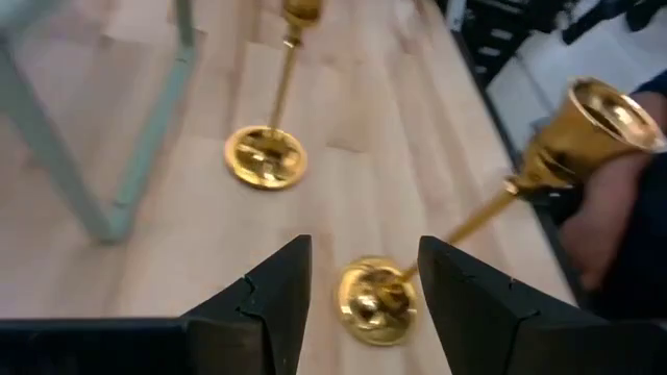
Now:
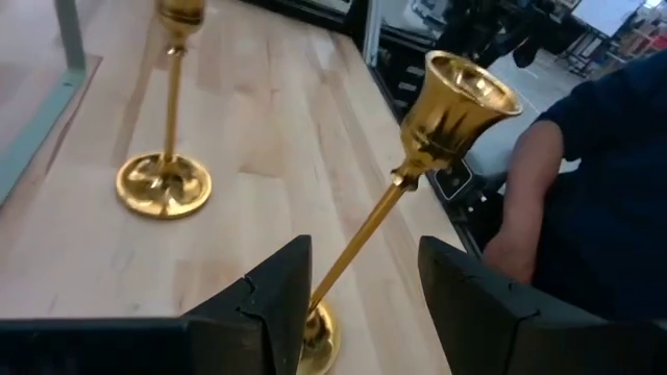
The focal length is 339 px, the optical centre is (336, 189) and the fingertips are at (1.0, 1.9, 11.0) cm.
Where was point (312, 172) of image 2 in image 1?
[395, 148]
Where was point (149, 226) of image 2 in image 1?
[255, 196]
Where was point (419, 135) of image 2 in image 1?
[543, 154]
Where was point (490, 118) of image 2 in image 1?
[622, 149]
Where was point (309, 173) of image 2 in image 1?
[392, 149]
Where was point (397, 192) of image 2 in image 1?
[508, 198]
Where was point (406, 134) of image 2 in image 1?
[531, 151]
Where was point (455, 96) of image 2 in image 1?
[591, 127]
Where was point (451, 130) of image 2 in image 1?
[579, 155]
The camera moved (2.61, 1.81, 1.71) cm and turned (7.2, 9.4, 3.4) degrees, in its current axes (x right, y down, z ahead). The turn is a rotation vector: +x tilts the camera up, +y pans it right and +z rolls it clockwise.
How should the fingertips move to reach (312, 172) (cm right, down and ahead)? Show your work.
Same point in image 1: (395, 148)
Lens distortion: small
Corrected for the turn = (395, 148) rotated by (-7.2, -9.4, -3.4) degrees = (337, 189)
Parallax in x = 337 − 312 = 25 px
Pixels from centre = 337 − 336 = 1 px
Depth = (focal length × move right − pixels from centre × move ahead) / parallax = (339 × 2.61 − 1 × 1.71) / 25 = (884.79 − 1.71) / 25 = 883.08 / 25 = 35.3 cm
Right of the camera = (x − centre x) × depth / focal length = (312 − 336) × 35.3 / 339 = -2.5 cm
Down from the camera = (y − centre y) × depth / focal length = (172 − 189) × 35.3 / 339 = -1.8 cm
From the fingertips = (right, down, depth) − fingertips = (-2.5, -1.8, 35.3) − (1.0, 1.9, 11.0) = (-3.5, -3.7, 24.3) cm
Is that point where the fingertips would close? no
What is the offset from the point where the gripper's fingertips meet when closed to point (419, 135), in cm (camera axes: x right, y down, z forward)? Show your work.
Same point in image 1: (543, 154)
Lens distortion: small
Corrected for the turn = (543, 154) rotated by (-7.2, -9.4, -3.4) degrees = (471, 188)
Parallax in y = 188 − 135 = 53 px
Pixels from centre = 188 − 189 = -1 px
Depth = (focal length × move down − pixels from centre × move ahead) / parallax = (339 × 1.81 − (-1) × 1.71) / 53 = (613.59 − (-1.71)) / 53 = 615.3 / 53 = 11.6 cm
Right of the camera = (x − centre x) × depth / focal length = (419 − 336) × 11.6 / 339 = 2.8 cm
Down from the camera = (y − centre y) × depth / focal length = (135 − 189) × 11.6 / 339 = -1.8 cm
From the fingertips = (right, down, depth) − fingertips = (2.8, -1.8, 11.6) − (1.0, 1.9, 11.0) = (1.8, -3.7, 0.6) cm
Is that point where the fingertips would close? no
